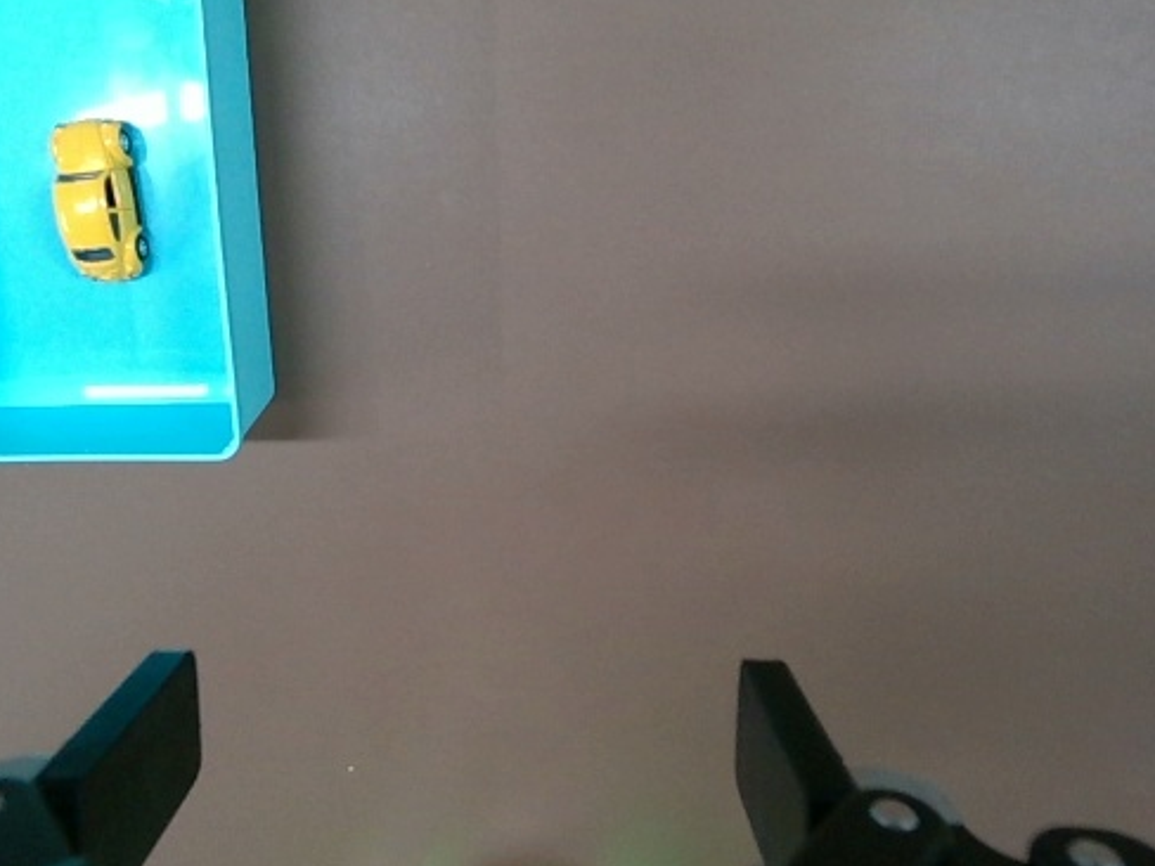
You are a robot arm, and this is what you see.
**What is the real-world size of the car at its longest? Reply in plain English.**
The longest side of the car is approximately 0.101 m.

**Find the distance between the car seen at (95, 199) and the bin seen at (223, 166). Reply in plain English.**
The vector from the car to the bin has a length of 0.107 m.

